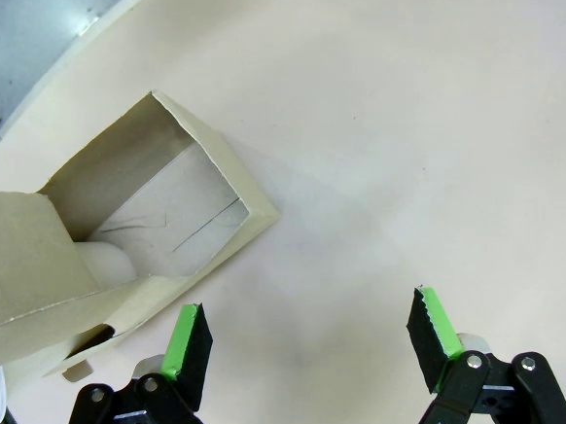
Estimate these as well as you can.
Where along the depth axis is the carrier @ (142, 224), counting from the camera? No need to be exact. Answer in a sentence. The distance between the lens and the carrier @ (142, 224) is 258mm.
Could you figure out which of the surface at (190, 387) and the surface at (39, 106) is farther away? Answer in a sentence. As for the surface at (190, 387) and the surface at (39, 106), the farther away is the surface at (39, 106).
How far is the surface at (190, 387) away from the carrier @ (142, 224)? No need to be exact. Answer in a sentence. The distance separating the surface at (190, 387) and the carrier @ (142, 224) is roughly 185mm.
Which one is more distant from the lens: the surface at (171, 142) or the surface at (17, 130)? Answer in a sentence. Depth comparison of the surface at (171, 142) and the surface at (17, 130): the farther is the surface at (17, 130).
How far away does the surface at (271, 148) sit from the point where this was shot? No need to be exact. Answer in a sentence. From the lens, the surface at (271, 148) is about 247mm away.
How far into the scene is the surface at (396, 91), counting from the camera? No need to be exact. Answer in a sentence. Judging by eye, the surface at (396, 91) is 235mm from the camera.
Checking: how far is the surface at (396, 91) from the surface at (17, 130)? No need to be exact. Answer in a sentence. The straight-line distance between the surface at (396, 91) and the surface at (17, 130) is 367mm.
